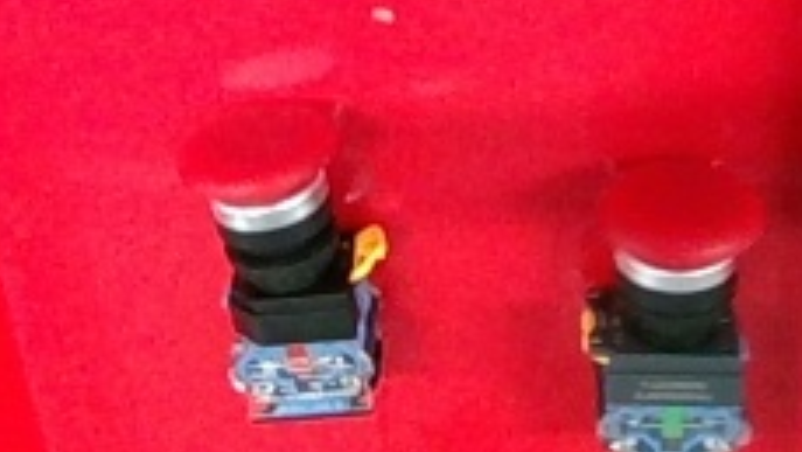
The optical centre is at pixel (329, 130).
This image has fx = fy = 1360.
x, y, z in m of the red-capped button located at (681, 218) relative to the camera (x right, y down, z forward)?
(0.082, 0.021, 0.317)
